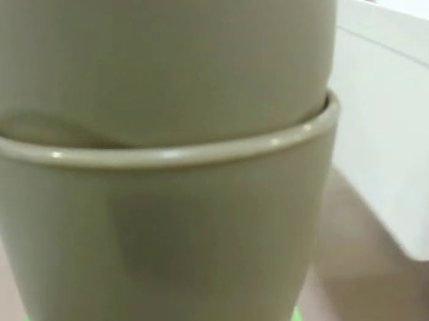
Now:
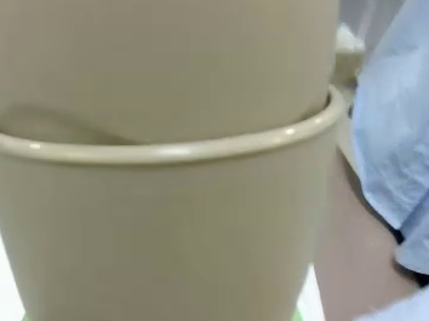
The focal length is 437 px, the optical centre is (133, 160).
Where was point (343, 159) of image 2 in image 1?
hidden
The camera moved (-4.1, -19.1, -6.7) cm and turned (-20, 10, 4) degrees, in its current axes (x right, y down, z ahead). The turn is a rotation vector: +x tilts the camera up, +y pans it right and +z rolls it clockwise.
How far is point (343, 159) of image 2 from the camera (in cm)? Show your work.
Same point in image 1: hidden, so can't triangulate
Estimated depth ≈ 62.9 cm
